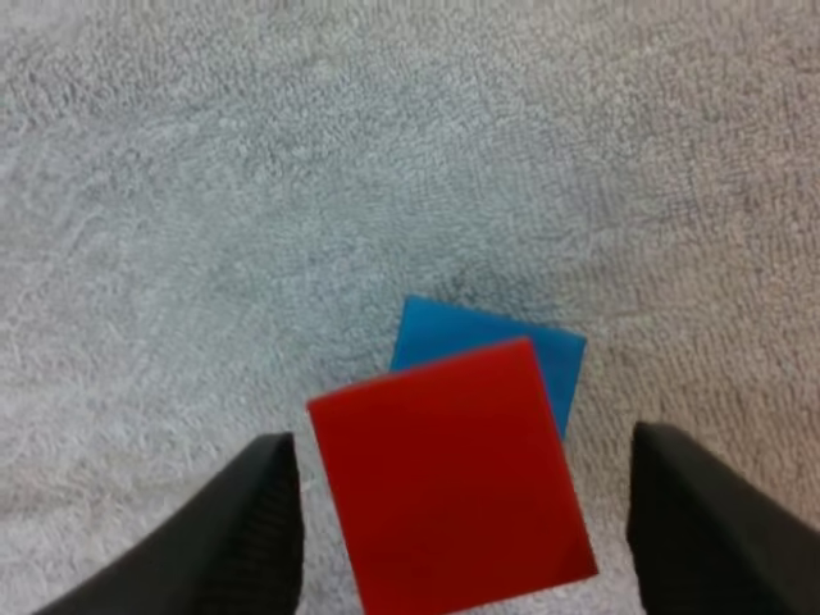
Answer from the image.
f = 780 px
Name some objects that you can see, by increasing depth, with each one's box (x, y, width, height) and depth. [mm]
1. red block: [309, 340, 288, 275]; 127 mm
2. blue block: [391, 296, 195, 141]; 165 mm

